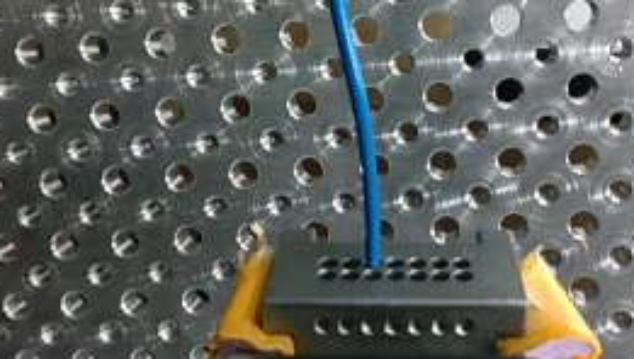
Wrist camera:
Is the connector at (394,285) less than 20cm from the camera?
Yes

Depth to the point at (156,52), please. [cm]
Around 22.1cm

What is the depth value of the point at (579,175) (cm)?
Around 20.5cm

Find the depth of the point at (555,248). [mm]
Around 211mm

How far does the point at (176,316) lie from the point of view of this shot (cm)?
Around 23.9cm

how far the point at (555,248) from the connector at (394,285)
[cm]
Around 10.9cm

